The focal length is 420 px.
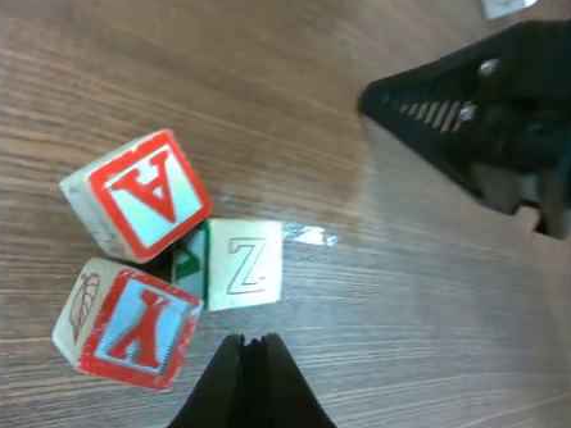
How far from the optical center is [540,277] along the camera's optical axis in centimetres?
40.2

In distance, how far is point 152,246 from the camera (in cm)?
11.8

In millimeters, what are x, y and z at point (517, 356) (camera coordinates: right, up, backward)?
(196, -121, -366)

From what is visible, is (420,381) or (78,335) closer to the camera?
(78,335)

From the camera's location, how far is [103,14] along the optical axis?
5.39 inches

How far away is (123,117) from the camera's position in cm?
14.2

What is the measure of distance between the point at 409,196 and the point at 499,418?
21.4cm

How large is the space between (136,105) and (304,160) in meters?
0.08

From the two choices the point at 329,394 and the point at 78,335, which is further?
the point at 329,394

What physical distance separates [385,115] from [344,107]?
0.02m

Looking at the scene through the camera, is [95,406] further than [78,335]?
Yes

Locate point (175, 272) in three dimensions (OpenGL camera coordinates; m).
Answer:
(-0.039, -0.021, -0.145)

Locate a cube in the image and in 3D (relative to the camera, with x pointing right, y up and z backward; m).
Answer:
[139,196], at (-0.042, 0.005, -0.115)

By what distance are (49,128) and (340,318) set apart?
159 millimetres

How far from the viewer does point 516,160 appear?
138mm

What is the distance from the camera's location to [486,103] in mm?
168

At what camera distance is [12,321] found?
11.9 centimetres

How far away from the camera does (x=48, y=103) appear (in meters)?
0.13
